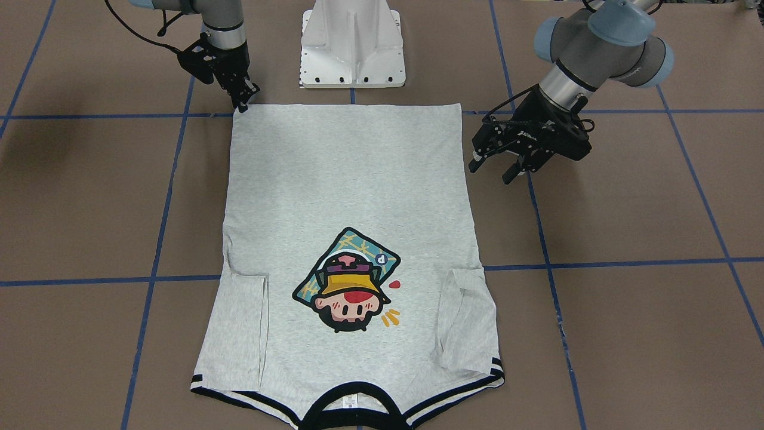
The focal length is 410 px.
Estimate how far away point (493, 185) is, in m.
0.931
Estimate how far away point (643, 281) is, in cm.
85.2
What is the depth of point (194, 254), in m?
0.840
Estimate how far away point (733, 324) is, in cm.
82.2
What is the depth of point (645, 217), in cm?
91.9
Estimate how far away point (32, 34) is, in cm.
106.2
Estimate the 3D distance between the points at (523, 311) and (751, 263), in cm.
52.5
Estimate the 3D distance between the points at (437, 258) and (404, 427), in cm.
32.1
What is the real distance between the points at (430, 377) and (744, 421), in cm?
57.7
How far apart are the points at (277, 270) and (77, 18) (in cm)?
90.3
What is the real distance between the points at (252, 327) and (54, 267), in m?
0.420
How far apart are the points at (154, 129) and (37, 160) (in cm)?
24.8
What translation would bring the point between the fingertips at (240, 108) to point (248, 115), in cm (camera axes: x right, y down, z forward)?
2.0, 1.8, -0.7
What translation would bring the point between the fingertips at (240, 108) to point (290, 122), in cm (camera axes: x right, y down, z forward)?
12.1, 3.4, -1.0
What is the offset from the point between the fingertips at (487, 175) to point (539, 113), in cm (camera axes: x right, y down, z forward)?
4.9, -8.2, -12.5
